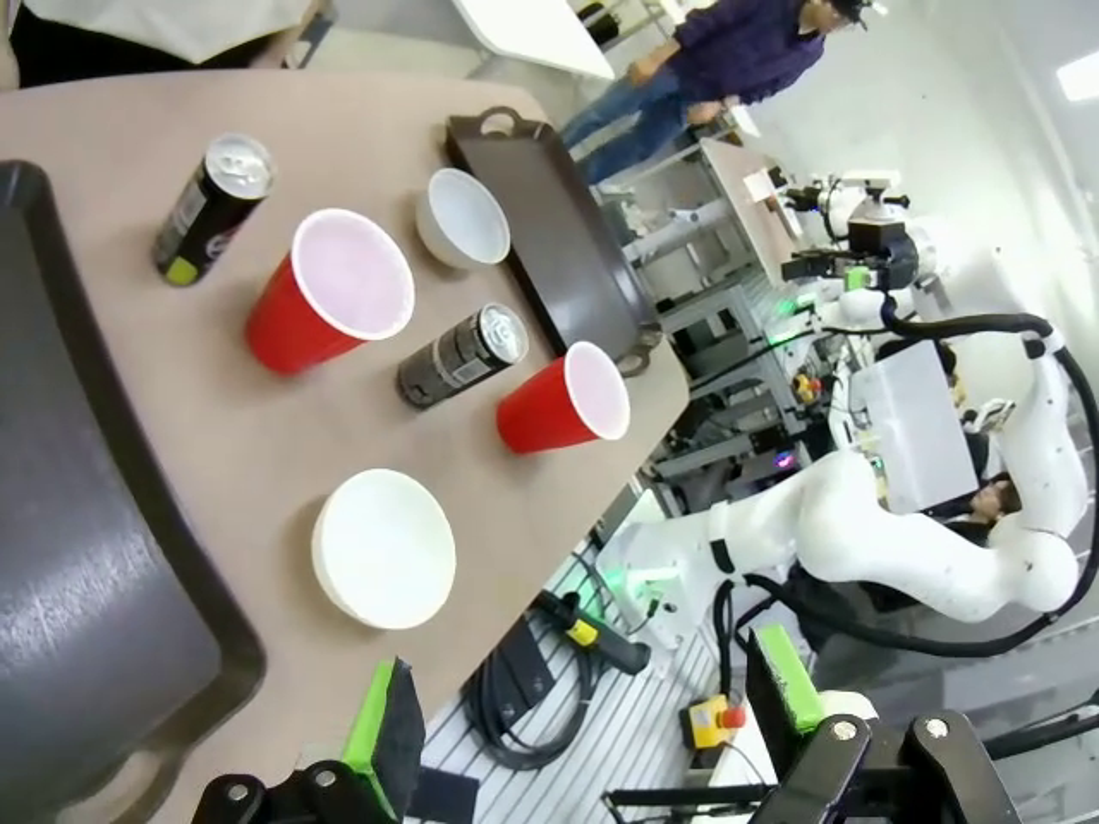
**Question:** Measure the width of the red cup at (574, 404) from the image.
**Answer:** It measures about 3.1 in.

**Question:** How long do you think the red cup at (574, 404) is?
**Answer:** Probably 5.0 in.

**Question:** Which one is less deep in the scene, the bowl at (383, 539) or the red cup at (574, 404)?
**Answer:** That would be the bowl.

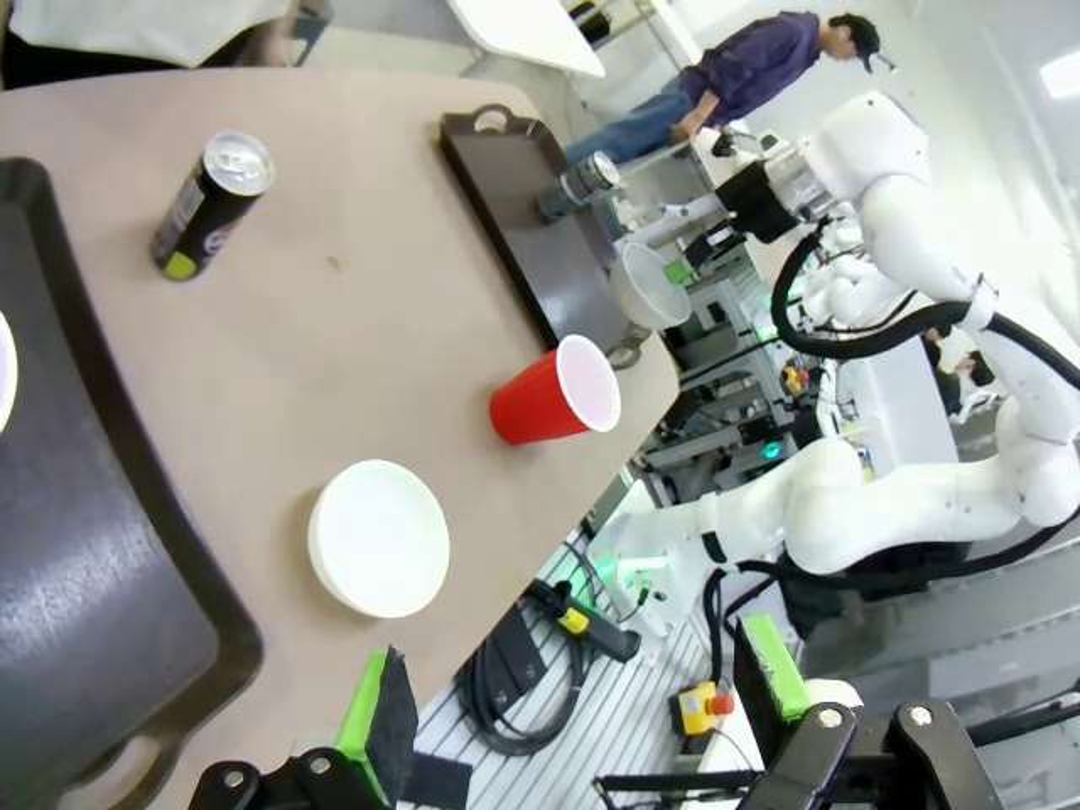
**Question:** Which one is less deep in the scene, the bowl at (377, 530) or the red cup at (564, 395)?
**Answer:** That would be the bowl.

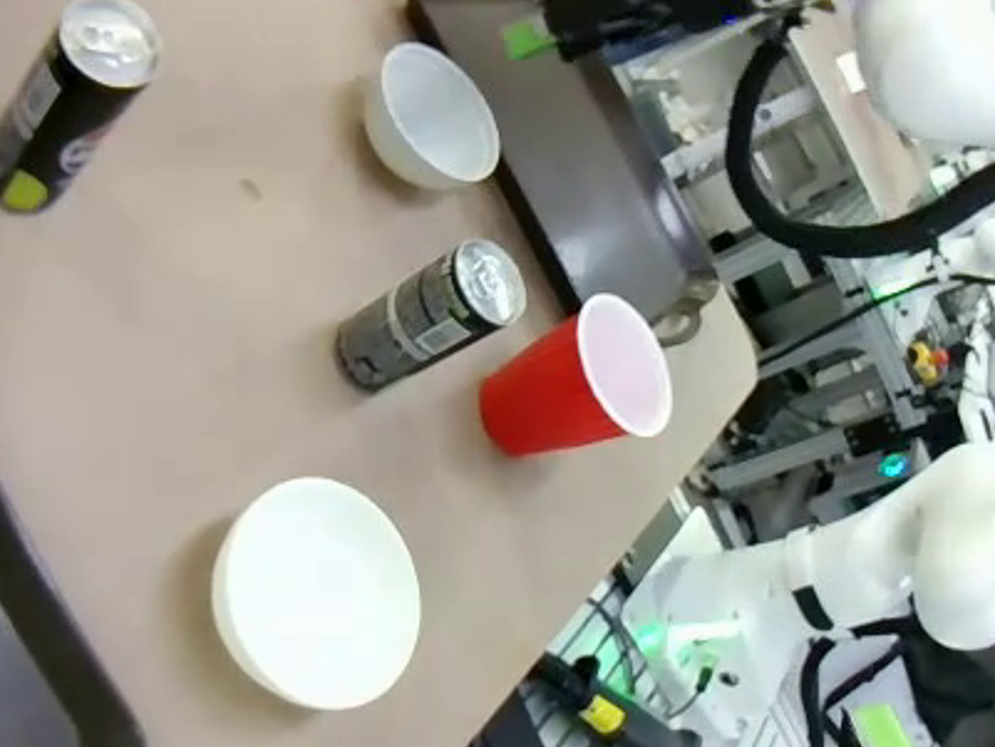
**Question:** Which one is less deep in the scene, the bowl at (313, 577) or the red cup?
**Answer:** That would be the bowl.

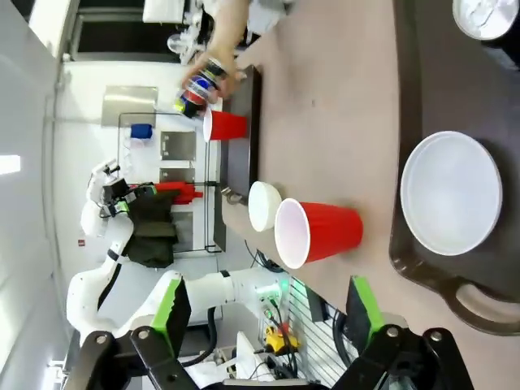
**Question:** Which one is less deep in the scene, the red cup at (313, 231) or the tray at (456, 87)?
**Answer:** That would be the tray.

